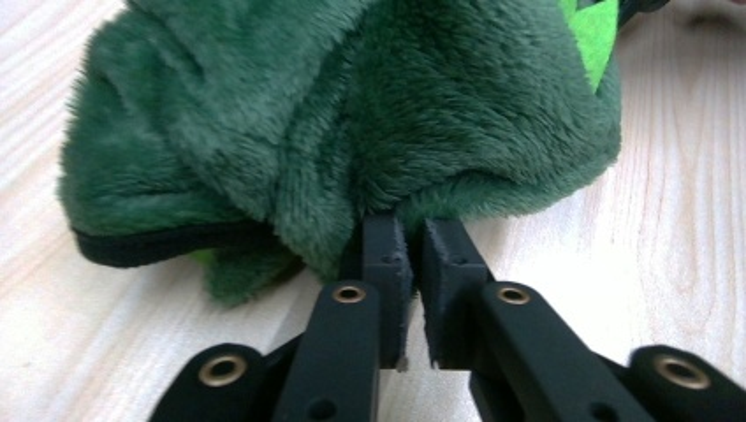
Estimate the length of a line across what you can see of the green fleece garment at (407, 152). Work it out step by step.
True span ≈ 12.2 cm
Endpoints: (64, 152), (616, 152)
Span in pixels = 616 - 64 = 552 px
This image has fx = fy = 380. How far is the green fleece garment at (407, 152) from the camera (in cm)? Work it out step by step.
Depth = focal length · true span / span in pixels = 380 · 12.2 / 552 = 8.4 cm
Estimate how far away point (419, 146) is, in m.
0.084
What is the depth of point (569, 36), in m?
0.089
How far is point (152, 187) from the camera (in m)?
0.093
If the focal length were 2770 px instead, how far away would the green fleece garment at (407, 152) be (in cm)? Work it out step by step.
Depth = focal length · true span / span in pixels = 2770 · 12.2 / 552 = 61.2 cm
